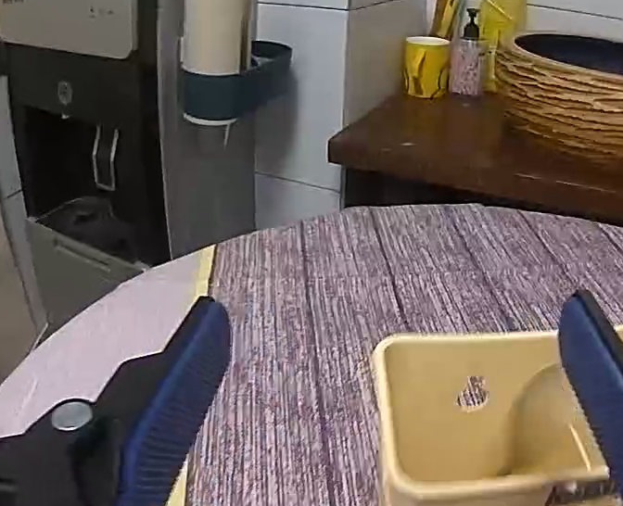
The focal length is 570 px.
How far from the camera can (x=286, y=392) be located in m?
0.39

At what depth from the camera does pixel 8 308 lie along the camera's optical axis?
0.94 meters

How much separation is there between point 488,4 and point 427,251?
66.1 cm

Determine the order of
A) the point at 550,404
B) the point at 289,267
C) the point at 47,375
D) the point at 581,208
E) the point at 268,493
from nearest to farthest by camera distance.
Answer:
the point at 550,404
the point at 268,493
the point at 47,375
the point at 289,267
the point at 581,208

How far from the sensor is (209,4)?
0.63 meters

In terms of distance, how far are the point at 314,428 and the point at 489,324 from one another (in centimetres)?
17.4

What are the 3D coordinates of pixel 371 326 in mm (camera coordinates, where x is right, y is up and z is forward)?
(46, -59, 445)

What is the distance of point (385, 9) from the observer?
89.2 centimetres

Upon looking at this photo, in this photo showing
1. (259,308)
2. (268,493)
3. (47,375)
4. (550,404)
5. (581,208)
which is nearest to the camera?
(550,404)

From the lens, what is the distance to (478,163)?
73.8 centimetres

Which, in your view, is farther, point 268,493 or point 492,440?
point 268,493

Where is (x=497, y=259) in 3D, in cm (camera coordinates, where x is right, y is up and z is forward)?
(17.8, -0.9, 52.8)

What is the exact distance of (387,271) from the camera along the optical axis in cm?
51.2

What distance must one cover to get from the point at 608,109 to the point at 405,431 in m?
0.60

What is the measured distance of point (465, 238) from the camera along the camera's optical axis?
1.842 feet

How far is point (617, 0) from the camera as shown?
35.33 inches

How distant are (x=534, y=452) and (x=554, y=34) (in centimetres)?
89.3

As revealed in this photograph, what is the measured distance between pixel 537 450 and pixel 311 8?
741mm

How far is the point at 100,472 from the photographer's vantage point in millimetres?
75

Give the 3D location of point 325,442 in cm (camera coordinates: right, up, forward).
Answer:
(0.6, -12.1, 34.7)

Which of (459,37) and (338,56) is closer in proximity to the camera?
(338,56)

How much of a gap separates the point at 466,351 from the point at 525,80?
2.059ft

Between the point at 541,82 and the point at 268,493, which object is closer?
the point at 268,493
